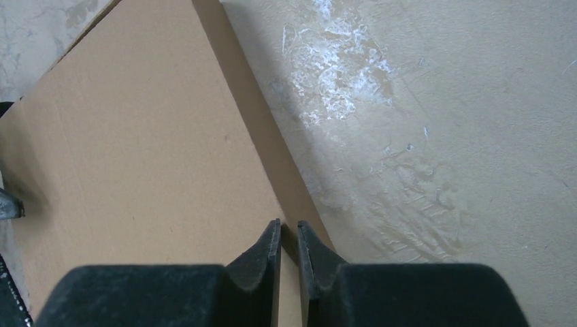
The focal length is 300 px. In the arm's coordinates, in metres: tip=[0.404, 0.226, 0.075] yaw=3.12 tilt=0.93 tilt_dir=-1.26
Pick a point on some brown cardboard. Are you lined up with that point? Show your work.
Brown cardboard: at (151, 172)
Going straight down, the gripper lands at: (326, 209)
Error right in the image ≈ -0.097 m
Error up in the image ≈ 0.025 m
Image right, in the arm's axes = (cos(yaw), sin(yaw)) = (cos(3.12), sin(3.12)) = (-1.000, 0.022)
Image up, in the arm's axes = (-sin(yaw), cos(yaw)) = (-0.022, -1.000)
Move = error right * image right + error up * image up = -0.097 * (-1.000, 0.022) + 0.025 * (-0.022, -1.000) = (0.096, -0.027) m
Target = tip + move = (0.404, 0.226) + (0.096, -0.027) = (0.500, 0.199) m
Length of the move = sqrt(0.096^2 + (-0.027)^2) = 0.100 m
Lined up (within 0.02 m)? 0.100 >= 0.02, so no
